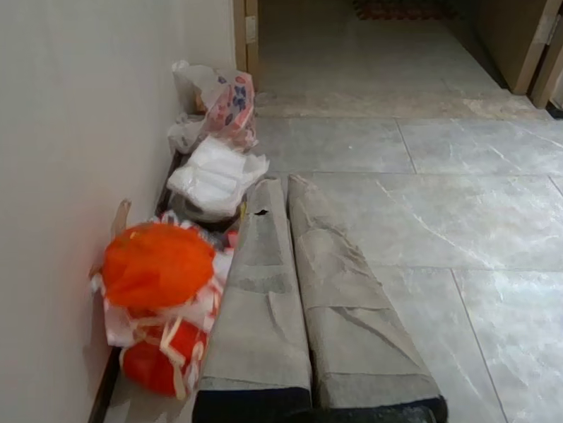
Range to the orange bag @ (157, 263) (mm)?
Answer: approx. 742 millimeters
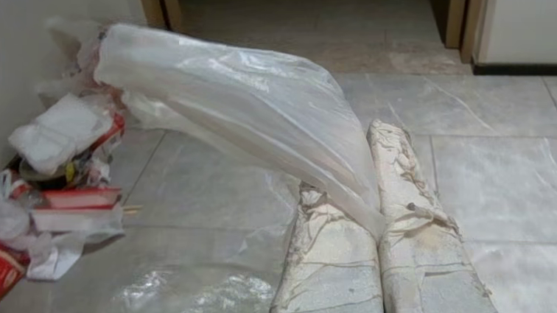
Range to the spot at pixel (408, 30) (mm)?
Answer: approx. 1943 millimeters
